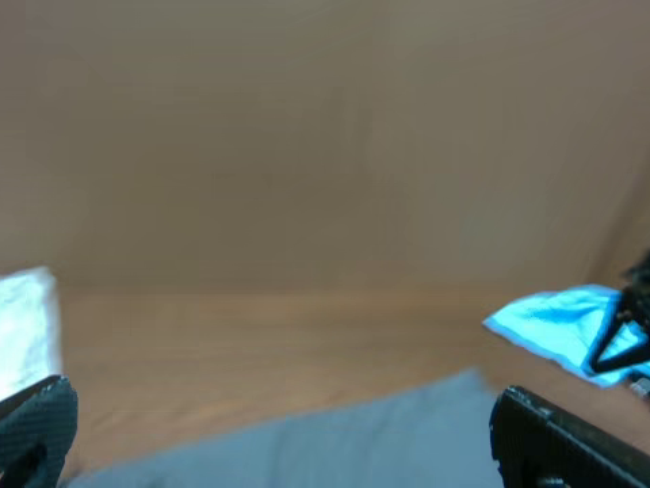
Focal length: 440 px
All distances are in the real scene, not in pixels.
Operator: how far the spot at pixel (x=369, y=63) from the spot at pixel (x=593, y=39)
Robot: About 407 millimeters, straight-line.
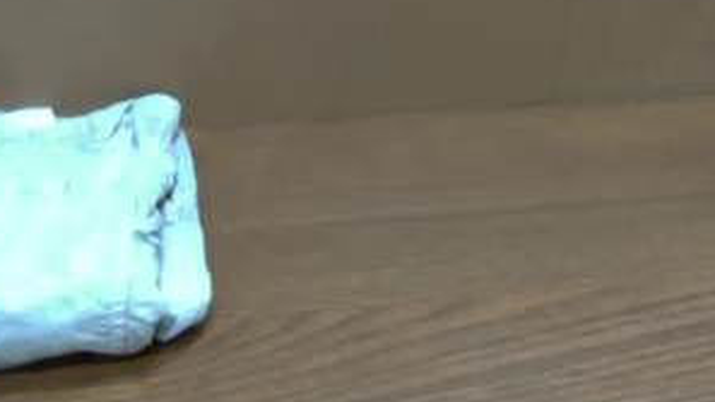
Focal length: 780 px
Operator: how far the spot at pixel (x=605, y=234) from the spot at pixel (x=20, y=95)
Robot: About 434 millimeters, straight-line.
